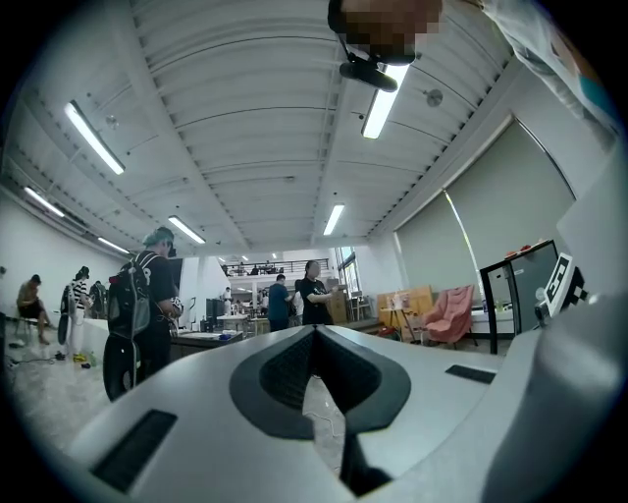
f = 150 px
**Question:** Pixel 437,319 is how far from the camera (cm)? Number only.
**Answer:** 172.4

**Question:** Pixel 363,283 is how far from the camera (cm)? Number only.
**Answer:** 483.2

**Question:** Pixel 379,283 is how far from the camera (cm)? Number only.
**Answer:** 420.6

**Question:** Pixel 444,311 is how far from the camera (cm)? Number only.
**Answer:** 175.7

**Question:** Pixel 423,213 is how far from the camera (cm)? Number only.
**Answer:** 266.6

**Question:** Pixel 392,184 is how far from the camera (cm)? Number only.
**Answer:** 242.9

